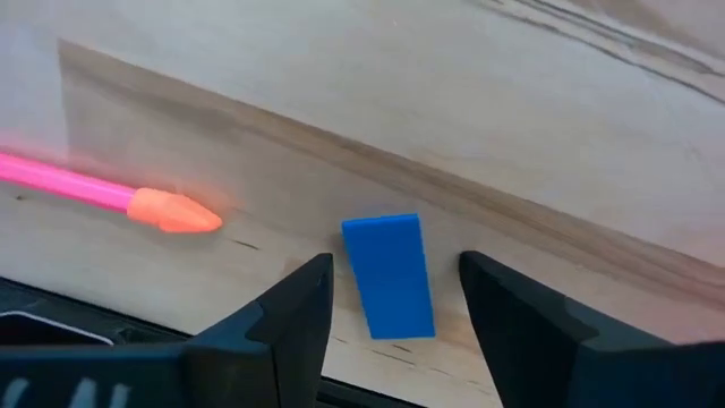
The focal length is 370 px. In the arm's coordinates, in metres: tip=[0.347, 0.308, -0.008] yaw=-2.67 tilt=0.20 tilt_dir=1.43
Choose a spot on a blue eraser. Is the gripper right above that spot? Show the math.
Blue eraser: pixel (387, 275)
Where the gripper would land: (405, 267)
Offset right in the picture ~ -0.004 m
Offset up in the picture ~ 0.005 m (measured parallel to the ground, though from here the point appears below the landing spot)
Picture right, in the arm's axes = (cos(yaw), sin(yaw)) = (cos(-2.67), sin(-2.67)) = (-0.891, -0.454)
Picture up, in the arm's axes = (-sin(yaw), cos(yaw)) = (0.454, -0.891)
Move = offset right * picture right + offset up * picture up = -0.004 * (-0.891, -0.454) + 0.005 * (0.454, -0.891) = (0.006, -0.003) m
New position = tip + move = (0.347, 0.308) + (0.006, -0.003) = (0.353, 0.305) m
Distance to move = sqrt(0.006**2 + (-0.003)**2) = 0.007 m
Lined up (within 0.02 m)? 0.007 < 0.02, so yes
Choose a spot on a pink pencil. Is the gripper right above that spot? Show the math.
Pink pencil: pixel (108, 201)
Where the gripper would land: (405, 267)
Offset right in the picture ~ -0.075 m
Offset up in the picture ~ 0.026 m
Picture right, in the arm's axes = (cos(yaw), sin(yaw)) = (cos(-2.67), sin(-2.67)) = (-0.891, -0.454)
Picture up, in the arm's axes = (-sin(yaw), cos(yaw)) = (0.454, -0.891)
Move = offset right * picture right + offset up * picture up = -0.075 * (-0.891, -0.454) + 0.026 * (0.454, -0.891) = (0.079, 0.011) m
New position = tip + move = (0.347, 0.308) + (0.079, 0.011) = (0.426, 0.319) m
Distance to move = sqrt(0.079**2 + 0.011**2) = 0.080 m
Lined up (within 0.02 m)? 0.080 >= 0.02, so no
